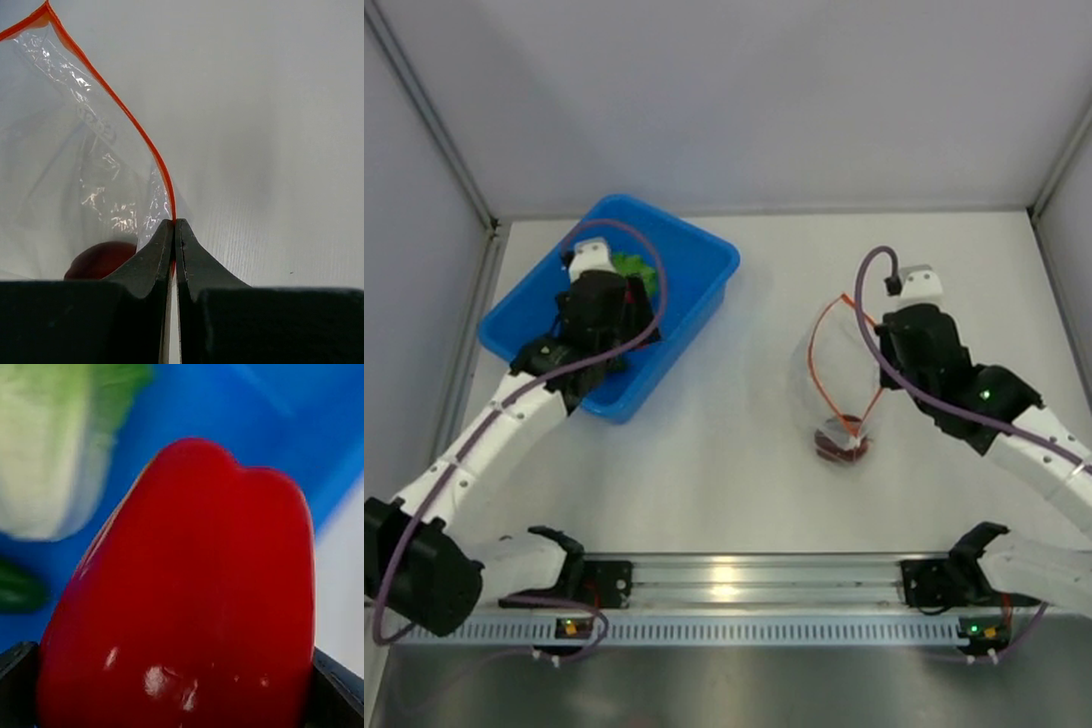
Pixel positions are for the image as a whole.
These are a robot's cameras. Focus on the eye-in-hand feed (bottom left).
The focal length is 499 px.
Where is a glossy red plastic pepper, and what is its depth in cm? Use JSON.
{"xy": [184, 624], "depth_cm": 10.9}
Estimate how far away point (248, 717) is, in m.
0.107
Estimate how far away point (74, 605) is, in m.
0.118
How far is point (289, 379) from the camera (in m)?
0.352
